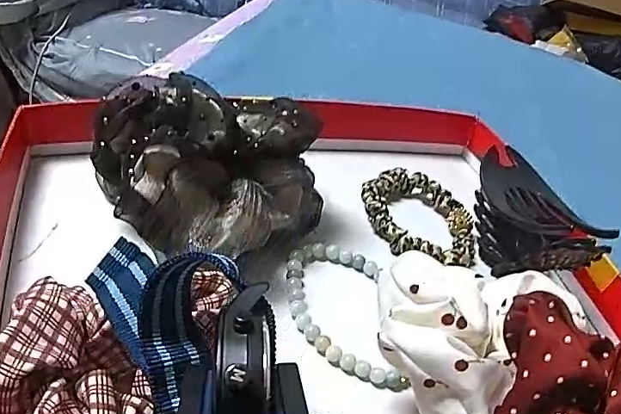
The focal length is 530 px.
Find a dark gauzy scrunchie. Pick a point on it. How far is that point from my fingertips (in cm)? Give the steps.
Where the fingertips would meet: pixel (241, 381), depth ≈ 13.1 cm
Dark gauzy scrunchie: pixel (201, 170), depth ≈ 18.7 cm
Ahead = object depth - fingertip depth = 18.7 - 13.1 = 5.6 cm
Right of the fingertips ≈ -1.4 cm
Down from the fingertips ≈ -6.1 cm
Total distance = √(ahead² + right² + down²) = √(5.6² + (-1.4)² + (-6.1)²) = 8.4 cm
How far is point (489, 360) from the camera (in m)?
0.137
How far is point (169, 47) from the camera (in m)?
1.335
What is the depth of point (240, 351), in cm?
11.1
